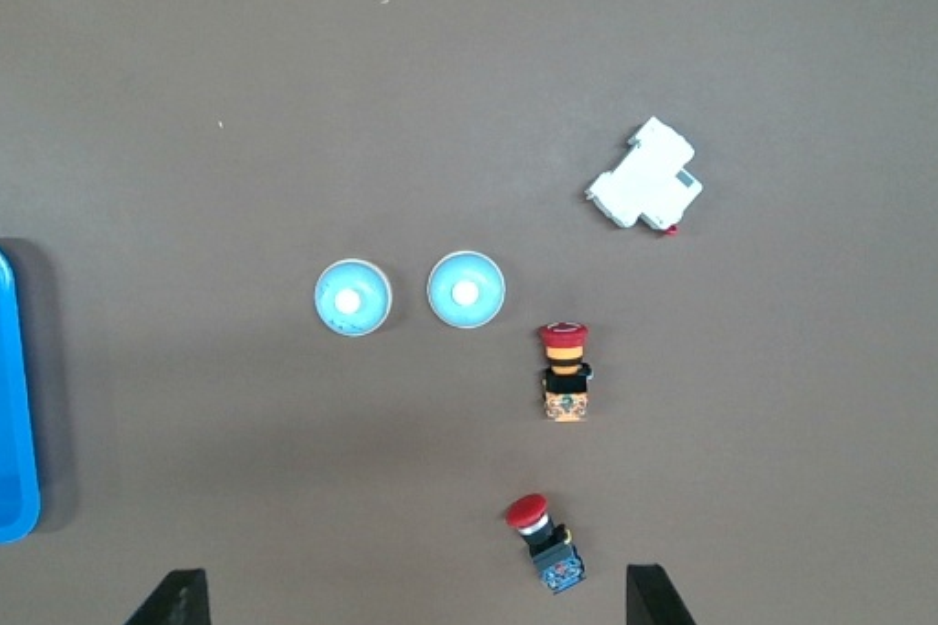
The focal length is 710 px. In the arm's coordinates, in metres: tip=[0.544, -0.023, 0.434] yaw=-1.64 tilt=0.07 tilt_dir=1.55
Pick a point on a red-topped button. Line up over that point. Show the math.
Red-topped button: pixel (526, 510)
Where the gripper would land: (481, 330)
Gap right in the picture: about 0.036 m
Gap up in the picture: about -0.149 m
Picture right, in the arm's axes = (cos(yaw), sin(yaw)) = (cos(-1.64), sin(-1.64)) = (-0.069, -0.998)
Picture up, in the arm's axes = (-sin(yaw), cos(yaw)) = (0.998, -0.069)
Move = gap right * picture right + gap up * picture up = 0.036 * (-0.069, -0.998) + (-0.149) * (0.998, -0.069) = (-0.151, -0.026) m
Goal = tip + move = (0.544, -0.023) + (-0.151, -0.026) = (0.393, -0.049) m
Distance to move = sqrt((-0.151)^2 + (-0.026)^2) = 0.153 m
Lined up already (within 0.02 m)? 0.153 >= 0.02, so no
